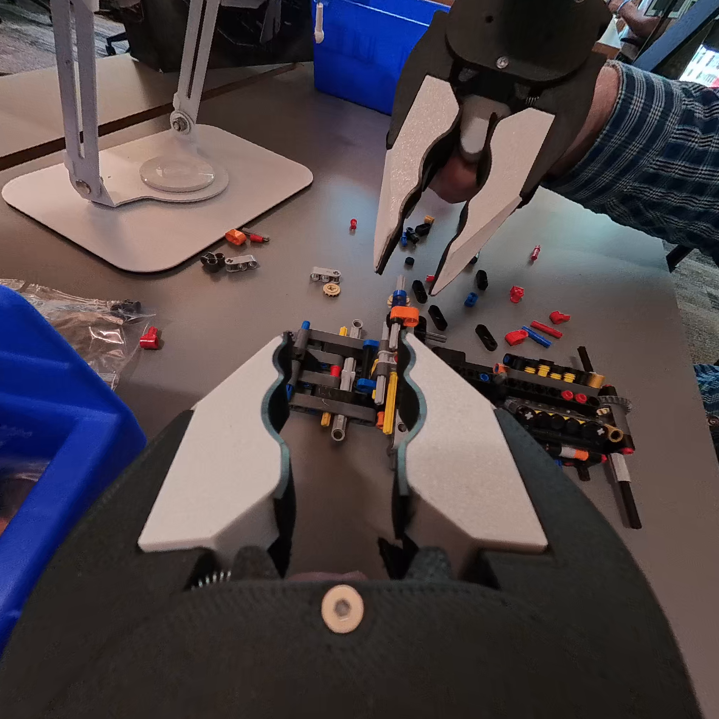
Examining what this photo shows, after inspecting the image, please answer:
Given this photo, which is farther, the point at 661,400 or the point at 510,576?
the point at 661,400

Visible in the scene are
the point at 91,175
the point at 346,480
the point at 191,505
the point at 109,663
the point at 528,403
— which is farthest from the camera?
the point at 91,175

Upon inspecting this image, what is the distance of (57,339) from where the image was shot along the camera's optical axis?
0.320ft

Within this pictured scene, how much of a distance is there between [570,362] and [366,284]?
0.165 meters

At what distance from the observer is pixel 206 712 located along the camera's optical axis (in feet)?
0.124

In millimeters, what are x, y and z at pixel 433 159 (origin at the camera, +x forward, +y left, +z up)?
(203, -42, 114)

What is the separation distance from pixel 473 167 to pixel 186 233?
215 mm

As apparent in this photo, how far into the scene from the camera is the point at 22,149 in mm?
304

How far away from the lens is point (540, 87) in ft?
0.597

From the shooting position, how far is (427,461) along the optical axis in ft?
0.253

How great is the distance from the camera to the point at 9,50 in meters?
2.186

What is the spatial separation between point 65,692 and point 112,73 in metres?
0.643

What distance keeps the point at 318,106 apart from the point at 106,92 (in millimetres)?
260

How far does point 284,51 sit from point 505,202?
61.6cm

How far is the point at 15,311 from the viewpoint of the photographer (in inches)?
3.45

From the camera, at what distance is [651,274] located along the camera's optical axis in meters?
0.367

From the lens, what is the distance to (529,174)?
18.2 cm

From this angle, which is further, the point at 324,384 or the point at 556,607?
the point at 324,384

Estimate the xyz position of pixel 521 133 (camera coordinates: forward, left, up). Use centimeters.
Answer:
(18.2, -8.2, 11.3)

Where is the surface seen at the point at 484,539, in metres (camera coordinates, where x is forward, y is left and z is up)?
(0.062, -0.022, -0.033)

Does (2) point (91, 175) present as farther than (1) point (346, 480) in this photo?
Yes

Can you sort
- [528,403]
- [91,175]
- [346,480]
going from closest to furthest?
1. [346,480]
2. [528,403]
3. [91,175]

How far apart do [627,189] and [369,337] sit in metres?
0.240
